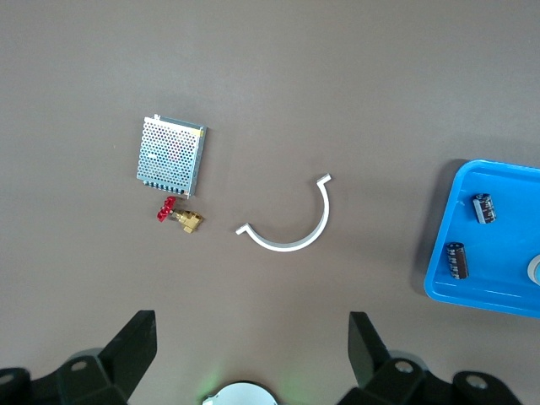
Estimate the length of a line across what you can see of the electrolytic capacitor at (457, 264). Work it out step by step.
Physical size ~ 6.8 cm
Edge pixels: (453, 242), (460, 278)
Size in pixels = sqrt((460 - 453)**2 + (278 - 242)**2) = 37 px
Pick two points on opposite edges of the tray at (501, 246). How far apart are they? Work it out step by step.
Physical size ~ 26.5 cm
Edge pixels: (480, 308), (504, 163)
Size in pixels = sqrt((504 - 480)**2 + (308 - 163)**2) = 147 px
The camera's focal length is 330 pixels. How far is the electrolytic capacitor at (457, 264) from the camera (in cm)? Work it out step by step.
Distance = focal length * physical size / size in pixels = 330 * 6.8 / 37 = 60.6 cm
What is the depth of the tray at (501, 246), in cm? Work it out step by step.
Distance = focal length * physical size / size in pixels = 330 * 26.5 / 147 = 59.5 cm
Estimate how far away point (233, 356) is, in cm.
69.0
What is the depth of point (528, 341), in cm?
63.7
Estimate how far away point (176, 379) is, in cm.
71.3
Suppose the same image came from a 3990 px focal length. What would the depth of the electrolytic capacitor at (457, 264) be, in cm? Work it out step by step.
Distance = focal length * physical size / size in pixels = 3990 * 6.8 / 37 = 733.3 cm
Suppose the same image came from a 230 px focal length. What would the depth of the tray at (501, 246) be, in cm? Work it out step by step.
Distance = focal length * physical size / size in pixels = 230 * 26.5 / 147 = 41.5 cm
